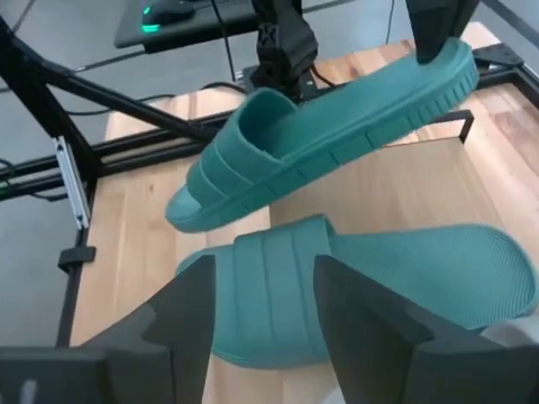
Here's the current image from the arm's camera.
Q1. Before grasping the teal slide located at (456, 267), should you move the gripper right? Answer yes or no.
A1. yes

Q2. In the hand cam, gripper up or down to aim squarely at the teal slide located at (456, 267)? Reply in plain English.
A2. In the wrist camera image, pointing straight at the teal slide located at (456, 267) requires the gripper to move down.

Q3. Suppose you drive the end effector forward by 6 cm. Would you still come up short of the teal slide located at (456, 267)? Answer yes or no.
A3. yes

